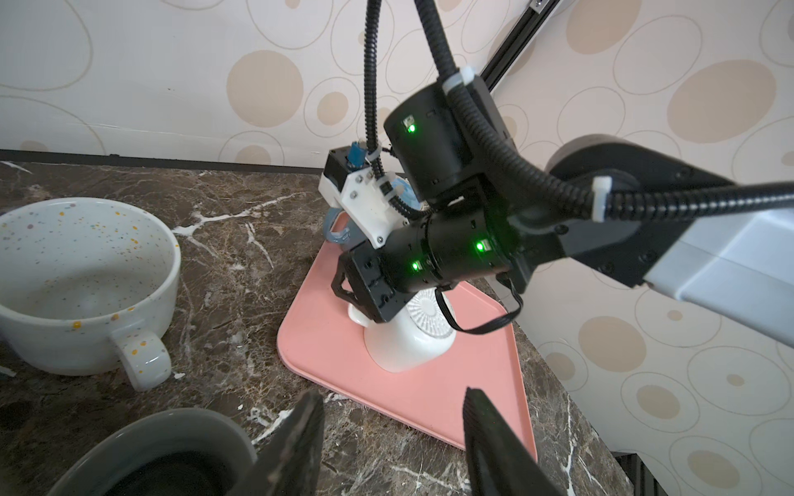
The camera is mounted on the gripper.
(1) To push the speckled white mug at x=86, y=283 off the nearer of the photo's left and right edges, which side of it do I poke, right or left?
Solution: right
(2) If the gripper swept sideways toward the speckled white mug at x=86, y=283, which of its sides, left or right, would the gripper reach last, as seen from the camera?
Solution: left
